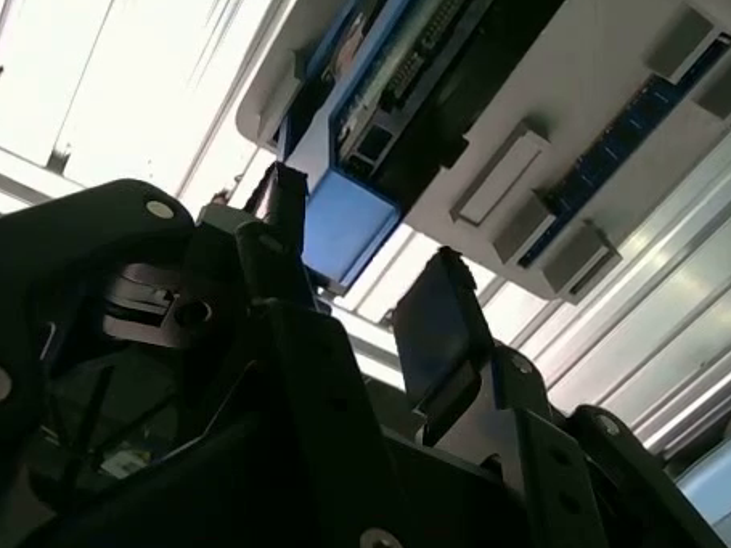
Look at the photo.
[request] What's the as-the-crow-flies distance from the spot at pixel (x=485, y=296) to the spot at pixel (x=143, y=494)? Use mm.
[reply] 325 mm
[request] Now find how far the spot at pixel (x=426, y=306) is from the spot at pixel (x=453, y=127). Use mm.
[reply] 43 mm
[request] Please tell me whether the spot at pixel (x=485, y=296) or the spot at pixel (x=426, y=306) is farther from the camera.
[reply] the spot at pixel (x=485, y=296)
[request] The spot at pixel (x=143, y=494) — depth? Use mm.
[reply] 68 mm
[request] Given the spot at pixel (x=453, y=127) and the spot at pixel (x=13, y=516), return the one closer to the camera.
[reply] the spot at pixel (x=13, y=516)
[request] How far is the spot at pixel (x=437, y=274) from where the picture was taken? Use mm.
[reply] 153 mm
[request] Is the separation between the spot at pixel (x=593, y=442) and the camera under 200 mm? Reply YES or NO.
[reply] YES
